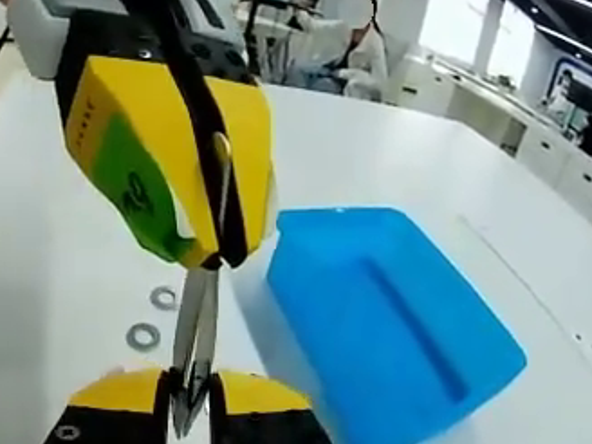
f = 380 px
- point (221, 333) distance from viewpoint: 22.0 cm
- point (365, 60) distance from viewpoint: 220.0 cm
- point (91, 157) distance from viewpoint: 7.8 cm
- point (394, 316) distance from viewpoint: 28.1 cm
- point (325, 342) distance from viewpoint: 20.9 cm
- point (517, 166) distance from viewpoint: 88.7 cm
